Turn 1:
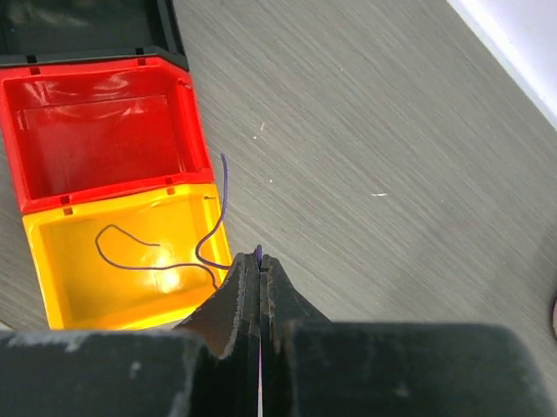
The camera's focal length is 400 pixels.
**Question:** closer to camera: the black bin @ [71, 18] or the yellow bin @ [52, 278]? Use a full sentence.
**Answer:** Depth-wise, of the black bin @ [71, 18] and the yellow bin @ [52, 278], the nearer is the yellow bin.

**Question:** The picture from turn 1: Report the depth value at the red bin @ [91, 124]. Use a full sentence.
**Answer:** From where the picture was taken, the red bin @ [91, 124] is about 42 cm away.

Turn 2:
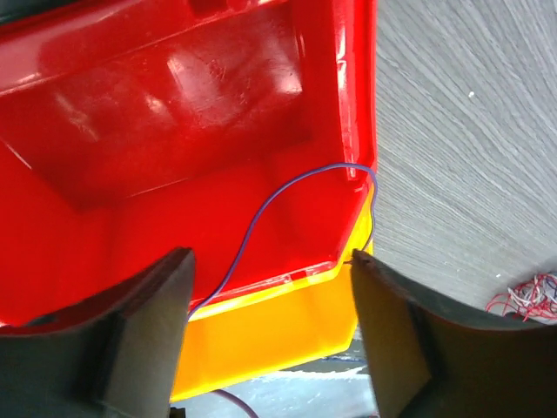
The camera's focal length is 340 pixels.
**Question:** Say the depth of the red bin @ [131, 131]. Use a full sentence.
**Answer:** Along the camera's viewing axis, the red bin @ [131, 131] is 16 cm out.

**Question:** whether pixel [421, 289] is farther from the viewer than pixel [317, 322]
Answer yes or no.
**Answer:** No.

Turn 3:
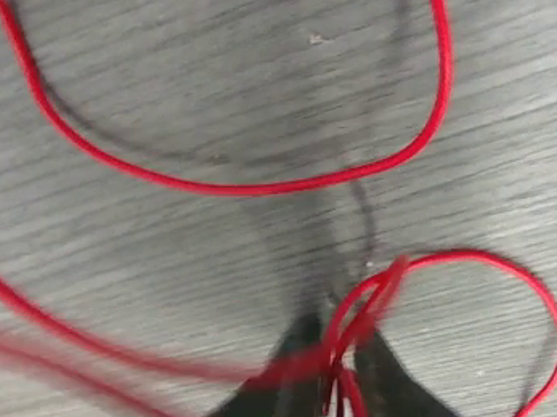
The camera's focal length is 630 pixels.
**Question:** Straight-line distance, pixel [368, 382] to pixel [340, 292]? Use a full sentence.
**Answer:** The distance of pixel [368, 382] from pixel [340, 292] is about 4 cm.

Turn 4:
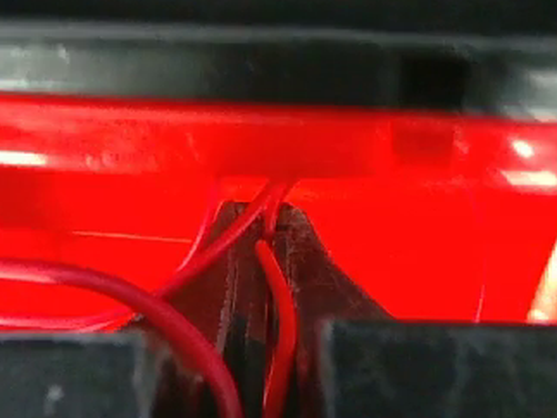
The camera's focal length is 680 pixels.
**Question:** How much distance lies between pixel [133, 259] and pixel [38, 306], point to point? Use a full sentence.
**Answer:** Measured in 3D, the distance from pixel [133, 259] to pixel [38, 306] is 3 cm.

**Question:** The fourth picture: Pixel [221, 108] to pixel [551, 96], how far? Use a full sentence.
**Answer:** The distance of pixel [221, 108] from pixel [551, 96] is about 3 cm.

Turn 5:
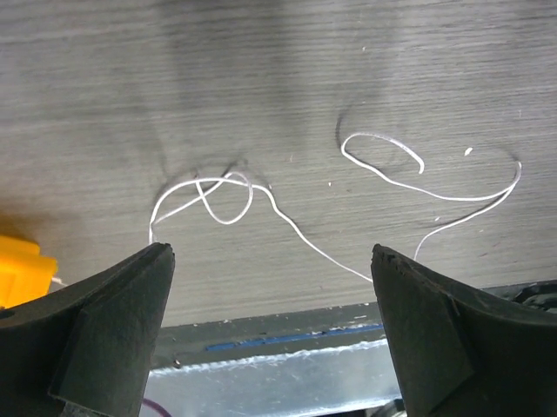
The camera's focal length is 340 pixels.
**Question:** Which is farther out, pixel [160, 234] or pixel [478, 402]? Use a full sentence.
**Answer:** Of the pair pixel [160, 234] and pixel [478, 402], the one farther out is pixel [160, 234].

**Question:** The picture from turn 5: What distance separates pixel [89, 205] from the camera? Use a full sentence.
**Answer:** From where the picture was taken, pixel [89, 205] is about 19 cm away.

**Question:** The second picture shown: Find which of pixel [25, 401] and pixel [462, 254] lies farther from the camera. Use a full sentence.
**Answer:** Of pixel [25, 401] and pixel [462, 254], the camera is farther from pixel [462, 254].

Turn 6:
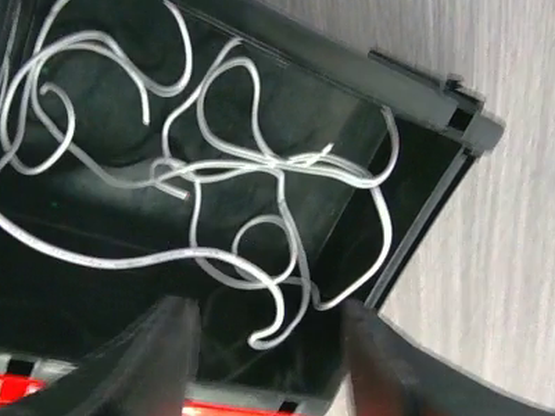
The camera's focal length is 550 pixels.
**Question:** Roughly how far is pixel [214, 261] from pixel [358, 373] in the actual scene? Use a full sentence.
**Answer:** distance from pixel [214, 261] to pixel [358, 373] is roughly 14 cm

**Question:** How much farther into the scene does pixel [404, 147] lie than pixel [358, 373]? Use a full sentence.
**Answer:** From the viewpoint, pixel [404, 147] is farther than pixel [358, 373] by approximately 12 cm.

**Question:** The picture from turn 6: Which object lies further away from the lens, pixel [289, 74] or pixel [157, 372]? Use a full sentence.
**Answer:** Of pixel [289, 74] and pixel [157, 372], the more distant from the viewpoint is pixel [289, 74].

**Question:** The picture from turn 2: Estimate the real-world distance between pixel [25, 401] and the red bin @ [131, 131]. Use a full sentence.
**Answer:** distance from pixel [25, 401] to the red bin @ [131, 131] is roughly 14 cm

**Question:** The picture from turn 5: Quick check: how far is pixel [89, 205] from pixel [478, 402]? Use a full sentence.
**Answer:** Between pixel [89, 205] and pixel [478, 402], the distance is 19 cm.

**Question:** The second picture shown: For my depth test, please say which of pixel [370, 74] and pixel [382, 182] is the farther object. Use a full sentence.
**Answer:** Of pixel [370, 74] and pixel [382, 182], the one with the larger depth is pixel [382, 182].

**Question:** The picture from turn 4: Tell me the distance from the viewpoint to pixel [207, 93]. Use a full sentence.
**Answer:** The estimated depth of pixel [207, 93] from the camera is 7 cm.

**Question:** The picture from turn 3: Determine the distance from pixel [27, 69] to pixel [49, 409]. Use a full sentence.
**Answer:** The real-world distance between pixel [27, 69] and pixel [49, 409] is approximately 11 cm.

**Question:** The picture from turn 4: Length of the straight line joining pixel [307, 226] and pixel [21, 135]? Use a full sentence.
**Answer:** Measured point to point, pixel [307, 226] and pixel [21, 135] are 6 cm apart.

